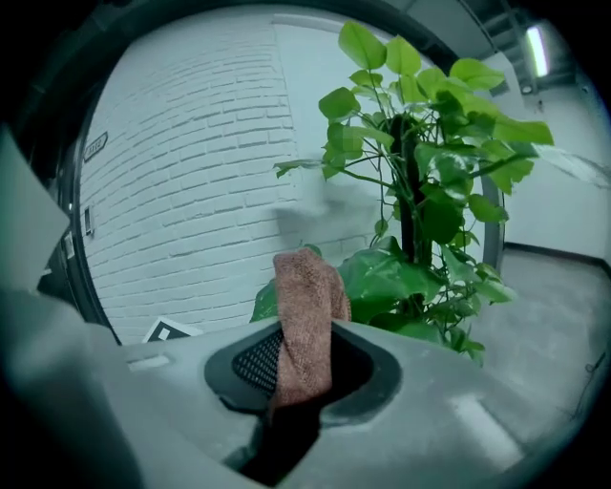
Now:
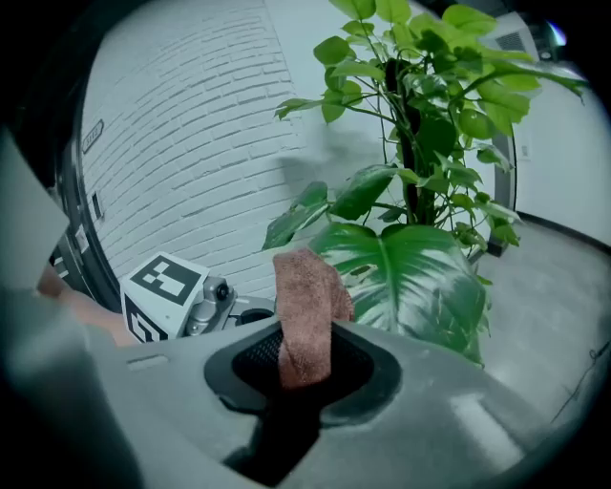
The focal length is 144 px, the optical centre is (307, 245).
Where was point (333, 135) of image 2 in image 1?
[331, 187]
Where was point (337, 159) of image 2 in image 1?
[333, 212]
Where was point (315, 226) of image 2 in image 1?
hidden
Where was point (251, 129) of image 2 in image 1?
[249, 176]
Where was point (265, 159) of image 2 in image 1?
[261, 208]
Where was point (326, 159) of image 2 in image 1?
[321, 213]
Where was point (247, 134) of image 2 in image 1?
[245, 180]
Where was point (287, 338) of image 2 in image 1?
on the gripper
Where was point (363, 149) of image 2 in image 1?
[360, 201]
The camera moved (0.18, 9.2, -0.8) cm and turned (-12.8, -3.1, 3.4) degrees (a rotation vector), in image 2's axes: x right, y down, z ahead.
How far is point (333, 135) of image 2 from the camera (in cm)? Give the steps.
Same point in image 1: (331, 187)
Lens distortion: too large to triangulate
Estimated depth ≈ 51.2 cm
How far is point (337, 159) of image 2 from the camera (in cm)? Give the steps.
Same point in image 1: (333, 212)
Lens distortion: too large to triangulate
Estimated depth ≈ 55.0 cm
